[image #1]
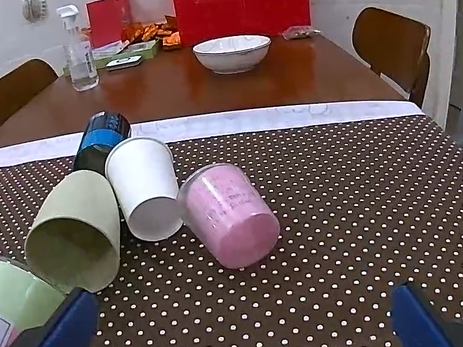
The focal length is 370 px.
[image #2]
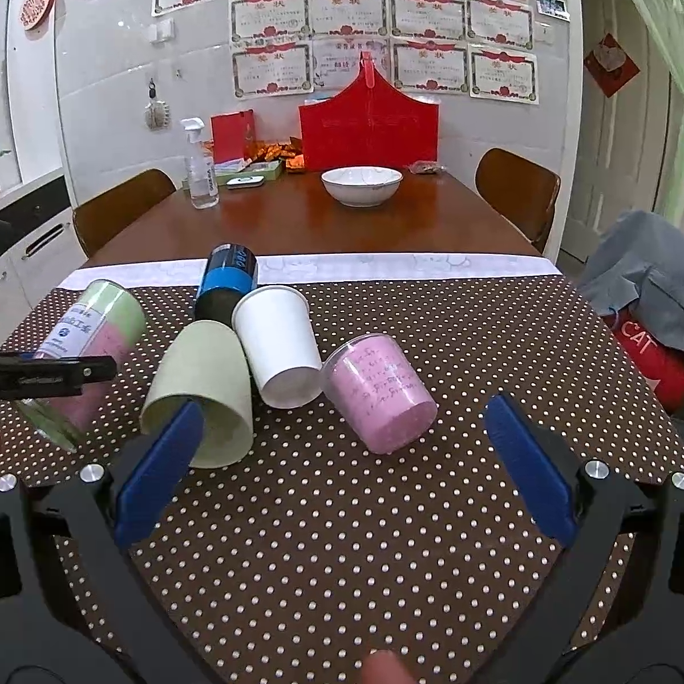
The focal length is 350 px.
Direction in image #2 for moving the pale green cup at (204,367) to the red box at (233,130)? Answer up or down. up
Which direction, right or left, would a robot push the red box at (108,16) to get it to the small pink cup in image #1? right
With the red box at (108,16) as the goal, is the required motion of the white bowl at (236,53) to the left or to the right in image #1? left
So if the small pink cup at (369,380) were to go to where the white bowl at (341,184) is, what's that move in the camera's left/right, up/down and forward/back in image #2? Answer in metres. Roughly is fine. left by 0.02 m / up by 0.27 m / forward by 0.42 m
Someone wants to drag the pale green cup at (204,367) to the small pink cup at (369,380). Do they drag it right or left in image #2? right
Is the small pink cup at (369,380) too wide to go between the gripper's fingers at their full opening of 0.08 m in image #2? no
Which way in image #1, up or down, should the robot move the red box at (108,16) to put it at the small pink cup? down
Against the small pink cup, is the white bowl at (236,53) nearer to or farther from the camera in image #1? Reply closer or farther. farther
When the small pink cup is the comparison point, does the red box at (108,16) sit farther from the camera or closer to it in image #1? farther
